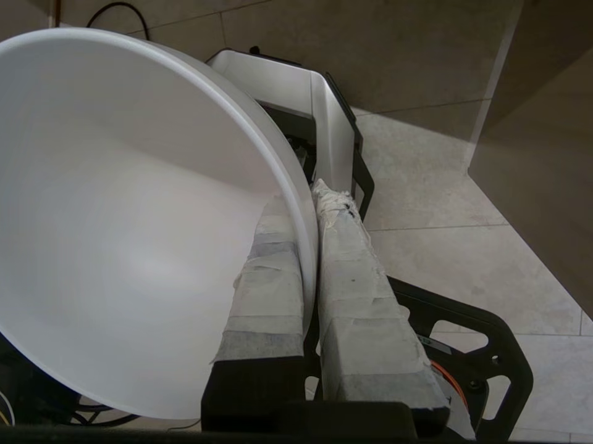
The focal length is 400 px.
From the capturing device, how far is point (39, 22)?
1.158m

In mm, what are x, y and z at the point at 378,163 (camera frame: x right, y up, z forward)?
(230, 164, 1138)

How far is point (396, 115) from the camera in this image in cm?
109.0

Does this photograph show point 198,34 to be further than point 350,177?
Yes

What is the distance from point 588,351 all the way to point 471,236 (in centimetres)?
47.0

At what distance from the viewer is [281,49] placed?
3.657 feet

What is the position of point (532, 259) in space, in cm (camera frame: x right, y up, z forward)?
(64.3, -10.2, 111.8)

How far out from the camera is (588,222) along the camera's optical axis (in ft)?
1.399

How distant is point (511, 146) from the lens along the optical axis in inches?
29.62

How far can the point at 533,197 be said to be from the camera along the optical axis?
58.5 centimetres

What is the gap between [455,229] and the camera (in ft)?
3.752

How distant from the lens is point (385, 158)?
1131mm

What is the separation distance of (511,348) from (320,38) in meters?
1.002

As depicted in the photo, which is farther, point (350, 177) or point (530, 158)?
point (350, 177)

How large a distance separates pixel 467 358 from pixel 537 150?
18.86 inches

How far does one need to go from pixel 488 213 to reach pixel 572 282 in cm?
72.6
